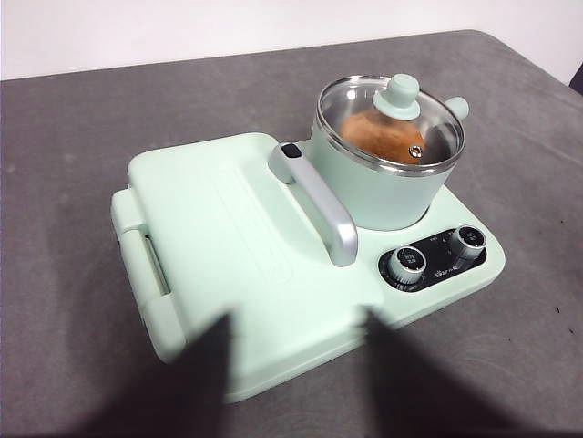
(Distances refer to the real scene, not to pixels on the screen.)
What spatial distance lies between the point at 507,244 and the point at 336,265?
30.1 cm

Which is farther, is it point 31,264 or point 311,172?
point 31,264

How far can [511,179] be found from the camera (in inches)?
25.16

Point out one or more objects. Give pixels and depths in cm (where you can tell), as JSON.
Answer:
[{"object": "glass lid", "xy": [399, 94]}, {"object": "potatoes", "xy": [377, 137], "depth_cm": 42.6}, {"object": "steamer", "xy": [377, 193], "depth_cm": 39.9}]

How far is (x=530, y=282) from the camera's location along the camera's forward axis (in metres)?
0.506

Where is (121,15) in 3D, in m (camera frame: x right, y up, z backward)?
(-0.264, 0.305, -0.621)

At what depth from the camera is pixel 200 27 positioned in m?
0.694

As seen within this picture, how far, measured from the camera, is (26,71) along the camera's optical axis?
2.008ft

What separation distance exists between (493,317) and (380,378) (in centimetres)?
42.4

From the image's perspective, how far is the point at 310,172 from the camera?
1.234ft

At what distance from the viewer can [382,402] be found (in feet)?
0.314

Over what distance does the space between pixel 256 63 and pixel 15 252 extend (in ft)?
1.644

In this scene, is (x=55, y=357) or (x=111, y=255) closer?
(x=55, y=357)

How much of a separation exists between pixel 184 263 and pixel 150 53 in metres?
0.483

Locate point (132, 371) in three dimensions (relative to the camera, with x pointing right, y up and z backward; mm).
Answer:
(-145, -133, -364)

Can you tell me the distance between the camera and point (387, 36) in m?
0.906

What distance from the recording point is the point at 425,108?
1.477 feet

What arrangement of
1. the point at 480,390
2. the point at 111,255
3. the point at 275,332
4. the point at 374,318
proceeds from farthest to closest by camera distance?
the point at 111,255
the point at 480,390
the point at 374,318
the point at 275,332
